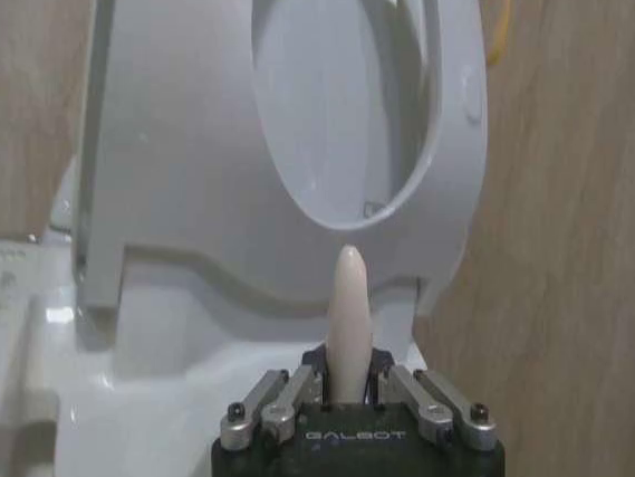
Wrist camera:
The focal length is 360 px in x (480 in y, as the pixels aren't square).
<question>farther from camera: the surface at (x=477, y=251) or the surface at (x=224, y=211)?</question>
<answer>the surface at (x=477, y=251)</answer>
<question>Give me the range from the camera to the surface at (x=181, y=41).</question>
<answer>roughly 23.4 cm</answer>
<question>which is nearer, the surface at (x=132, y=35) or the surface at (x=490, y=385)</question>
<answer>the surface at (x=132, y=35)</answer>
